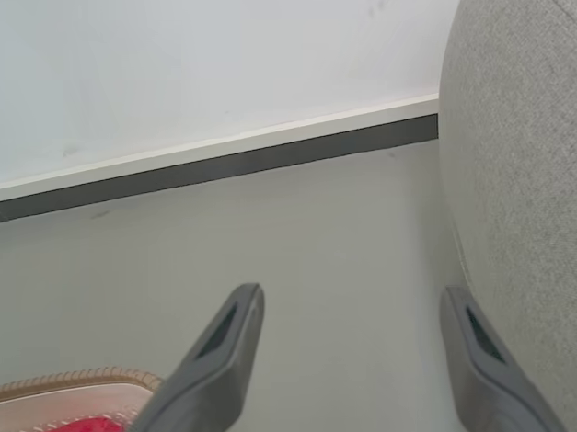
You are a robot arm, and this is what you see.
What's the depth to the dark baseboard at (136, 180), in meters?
0.747 m
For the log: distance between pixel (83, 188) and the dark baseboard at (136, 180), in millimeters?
89 mm
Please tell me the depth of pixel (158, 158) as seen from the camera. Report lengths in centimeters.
70.9 cm
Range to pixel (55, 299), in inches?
25.8 in
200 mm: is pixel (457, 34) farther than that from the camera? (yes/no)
yes
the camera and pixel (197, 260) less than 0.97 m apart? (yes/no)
yes
